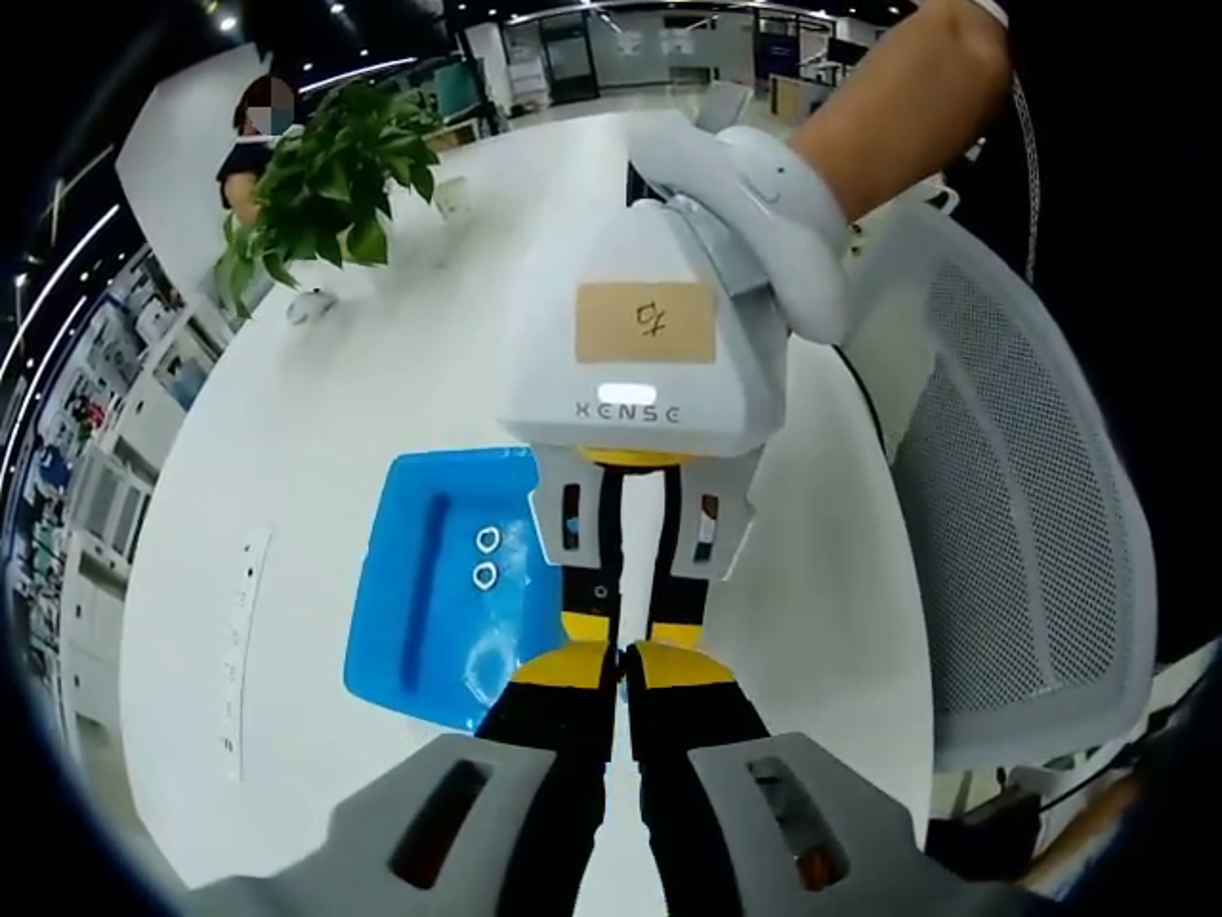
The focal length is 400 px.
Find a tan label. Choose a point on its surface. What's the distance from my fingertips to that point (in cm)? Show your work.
Where the fingertips would meet: at (631, 649), depth ≈ 11.6 cm
Tan label: at (631, 323), depth ≈ 7.1 cm
Forward = object depth - fingertip depth = 7.1 - 11.6 = -4.5 cm
Right of the fingertips ≈ -0.1 cm
Down from the fingertips ≈ -8.4 cm
Distance = sqrt(forward^2 + right^2 + down^2) = sqrt((-4.5)^2 + (-0.1)^2 + (-8.4)^2) = 9.5 cm
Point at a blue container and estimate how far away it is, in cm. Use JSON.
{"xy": [440, 640], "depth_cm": 23.1}
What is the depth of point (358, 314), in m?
0.485
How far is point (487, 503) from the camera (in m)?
0.282
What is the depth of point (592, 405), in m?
0.074
